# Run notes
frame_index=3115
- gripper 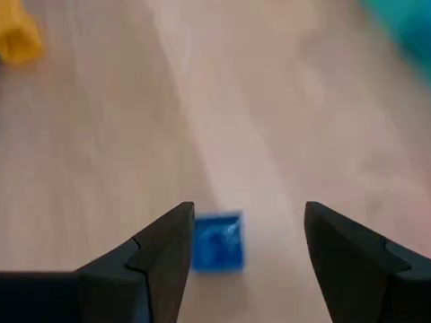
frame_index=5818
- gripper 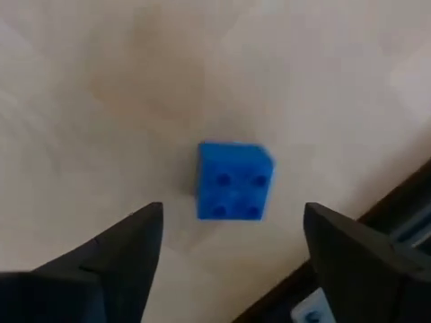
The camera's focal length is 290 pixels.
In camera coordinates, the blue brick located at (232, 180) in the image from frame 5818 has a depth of 0.126 meters.
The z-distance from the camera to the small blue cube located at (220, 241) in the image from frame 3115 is 0.174 meters.
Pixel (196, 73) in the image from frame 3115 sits 0.238 meters from the camera.
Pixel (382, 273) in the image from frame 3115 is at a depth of 0.061 meters.
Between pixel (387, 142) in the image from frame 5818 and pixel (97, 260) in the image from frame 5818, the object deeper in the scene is pixel (387, 142) in the image from frame 5818.
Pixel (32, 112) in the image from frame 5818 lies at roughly 0.119 meters from the camera.
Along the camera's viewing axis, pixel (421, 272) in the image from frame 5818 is 0.060 meters out.
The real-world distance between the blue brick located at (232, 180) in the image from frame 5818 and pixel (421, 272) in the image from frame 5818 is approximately 0.076 meters.
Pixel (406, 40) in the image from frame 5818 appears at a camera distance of 0.132 meters.
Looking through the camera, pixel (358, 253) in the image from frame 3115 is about 0.070 meters away.
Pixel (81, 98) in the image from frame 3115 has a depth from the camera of 0.239 meters.
